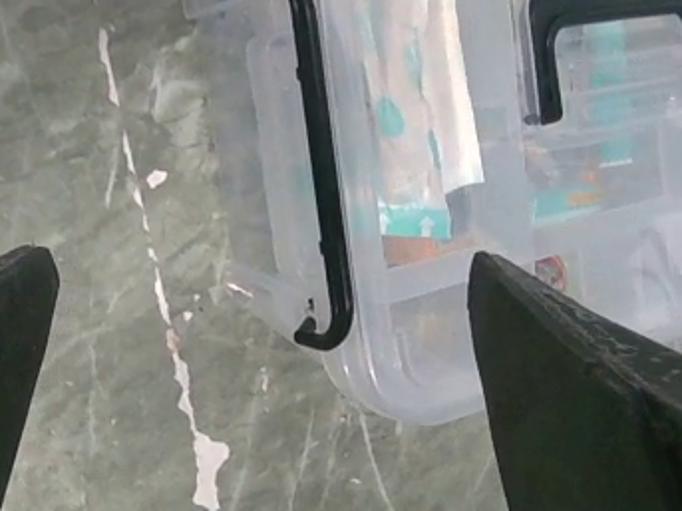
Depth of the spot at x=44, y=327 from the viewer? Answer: The depth is 15 centimetres.
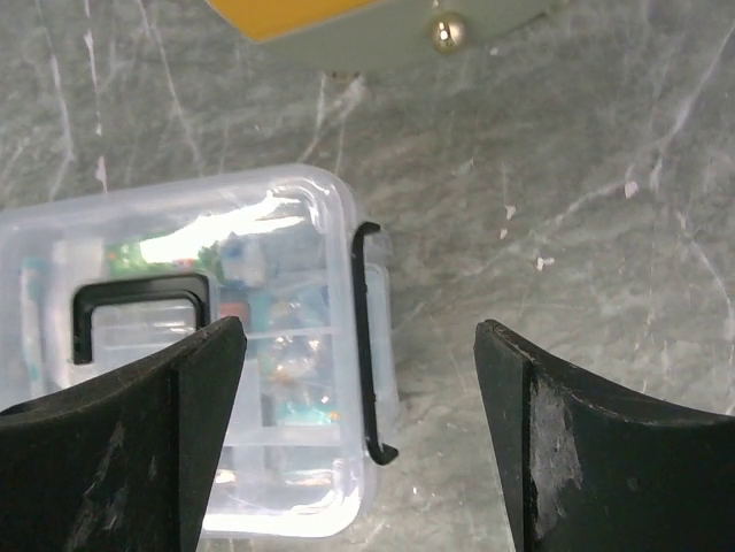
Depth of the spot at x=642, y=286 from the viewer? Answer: The depth is 29 centimetres.
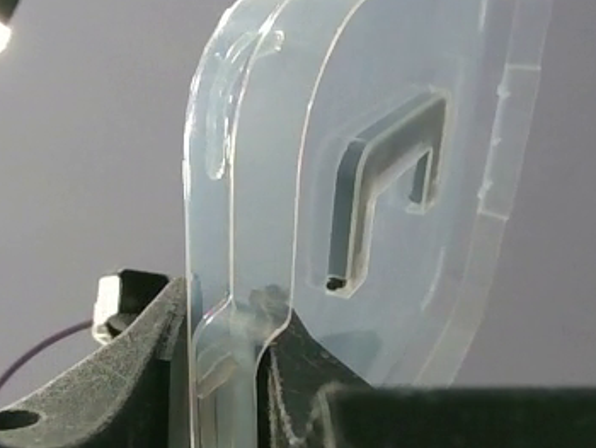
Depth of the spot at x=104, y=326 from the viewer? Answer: The depth is 42 centimetres.
